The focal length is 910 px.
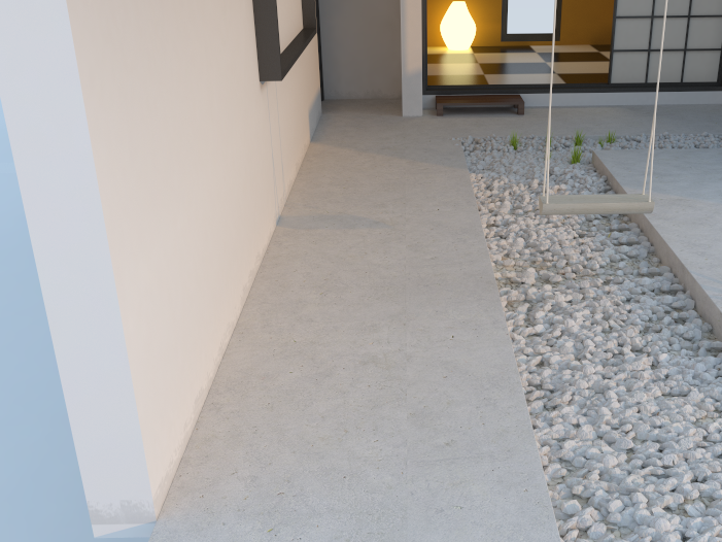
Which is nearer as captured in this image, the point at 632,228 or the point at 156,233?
the point at 156,233

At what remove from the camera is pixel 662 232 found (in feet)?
14.4

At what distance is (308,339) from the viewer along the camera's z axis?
3.51 metres

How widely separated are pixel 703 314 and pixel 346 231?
1.88 metres

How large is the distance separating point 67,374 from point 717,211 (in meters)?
3.55

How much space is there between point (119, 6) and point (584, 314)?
2162 millimetres

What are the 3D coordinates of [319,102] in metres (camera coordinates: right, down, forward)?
(-0.32, -1.33, 7.50)

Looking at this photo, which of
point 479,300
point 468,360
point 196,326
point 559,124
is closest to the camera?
point 196,326

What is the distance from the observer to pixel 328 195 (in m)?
5.40

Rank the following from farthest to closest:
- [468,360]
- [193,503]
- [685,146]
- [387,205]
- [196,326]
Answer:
1. [685,146]
2. [387,205]
3. [468,360]
4. [196,326]
5. [193,503]

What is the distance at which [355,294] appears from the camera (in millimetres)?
3937

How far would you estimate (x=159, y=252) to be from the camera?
2.60 m

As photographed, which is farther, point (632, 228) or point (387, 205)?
point (387, 205)

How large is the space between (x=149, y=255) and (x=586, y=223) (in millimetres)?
3024

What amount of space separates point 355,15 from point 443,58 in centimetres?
176

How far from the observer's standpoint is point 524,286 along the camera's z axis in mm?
4032

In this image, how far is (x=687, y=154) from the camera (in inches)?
230

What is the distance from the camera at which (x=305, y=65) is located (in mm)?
6520

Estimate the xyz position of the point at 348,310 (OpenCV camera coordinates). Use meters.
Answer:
(-0.05, 0.16, 3.77)

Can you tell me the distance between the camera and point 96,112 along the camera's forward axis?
214cm

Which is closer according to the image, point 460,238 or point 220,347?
point 220,347

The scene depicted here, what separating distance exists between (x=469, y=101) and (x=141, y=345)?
18.1 ft

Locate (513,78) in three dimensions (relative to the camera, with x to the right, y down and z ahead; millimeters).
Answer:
(1363, -1700, 8265)
